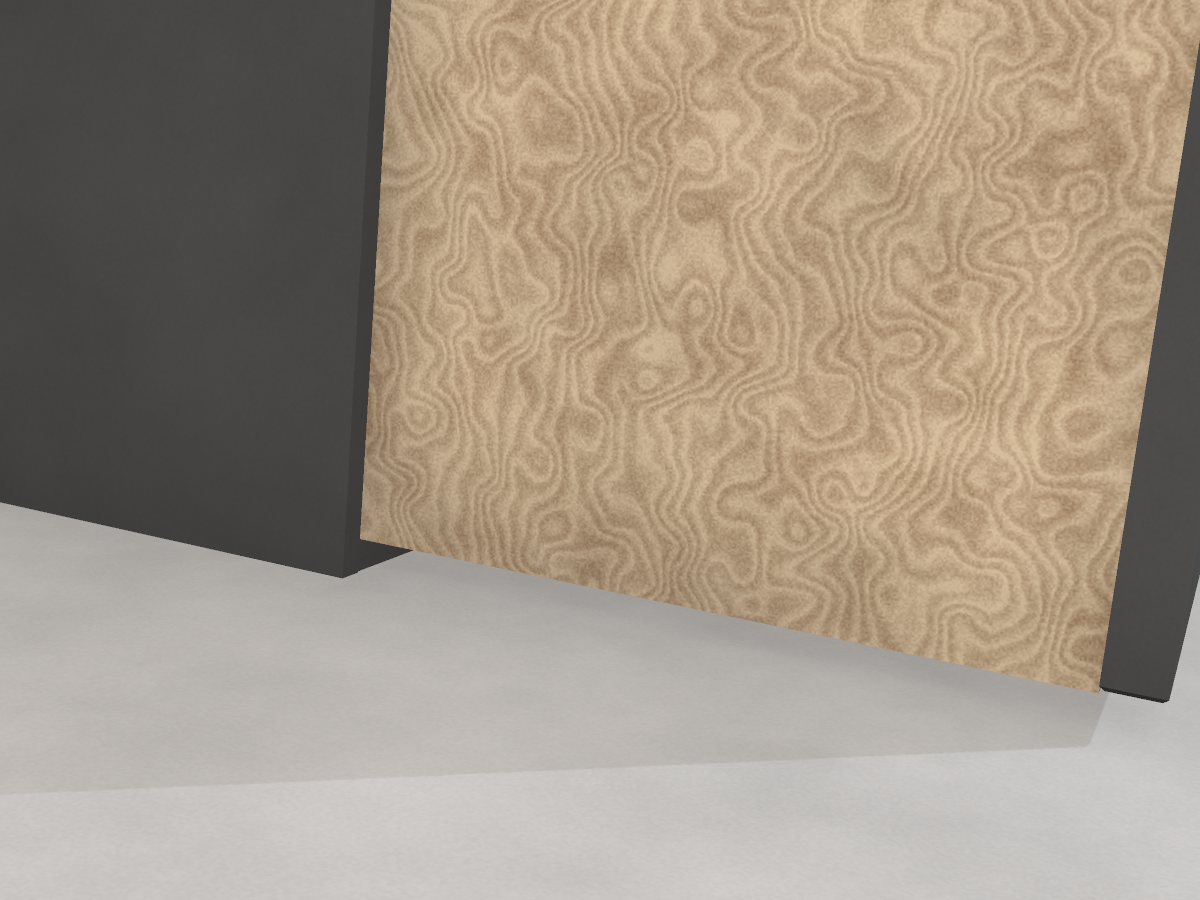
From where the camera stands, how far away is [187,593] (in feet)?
1.006

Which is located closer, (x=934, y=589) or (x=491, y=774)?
(x=491, y=774)

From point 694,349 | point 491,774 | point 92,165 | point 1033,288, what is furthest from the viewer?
point 92,165

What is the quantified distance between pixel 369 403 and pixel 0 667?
0.333ft

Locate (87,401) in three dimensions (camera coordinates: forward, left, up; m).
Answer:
(0.349, 0.118, 0.011)

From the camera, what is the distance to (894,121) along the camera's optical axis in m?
0.276

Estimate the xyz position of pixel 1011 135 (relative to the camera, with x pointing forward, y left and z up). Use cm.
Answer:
(26.8, -7.3, 5.6)

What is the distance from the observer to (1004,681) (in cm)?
29.7

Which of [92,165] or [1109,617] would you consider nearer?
[1109,617]

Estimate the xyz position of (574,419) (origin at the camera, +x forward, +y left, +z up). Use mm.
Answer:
(311, 5, 6)

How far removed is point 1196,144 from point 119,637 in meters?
0.208

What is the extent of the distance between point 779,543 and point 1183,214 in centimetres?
9.5

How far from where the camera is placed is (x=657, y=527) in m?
0.307

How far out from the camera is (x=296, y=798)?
21.7 centimetres

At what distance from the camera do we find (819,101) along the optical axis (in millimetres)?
281

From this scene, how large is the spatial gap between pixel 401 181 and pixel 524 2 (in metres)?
0.046

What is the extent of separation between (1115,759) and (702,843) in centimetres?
8.7

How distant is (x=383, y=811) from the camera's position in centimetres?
21.5

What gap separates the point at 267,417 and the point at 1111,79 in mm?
183

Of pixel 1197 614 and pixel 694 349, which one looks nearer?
pixel 694 349

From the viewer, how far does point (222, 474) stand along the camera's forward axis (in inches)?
13.23

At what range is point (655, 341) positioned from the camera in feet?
0.988

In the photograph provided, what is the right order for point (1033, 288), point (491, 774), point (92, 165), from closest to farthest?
1. point (491, 774)
2. point (1033, 288)
3. point (92, 165)
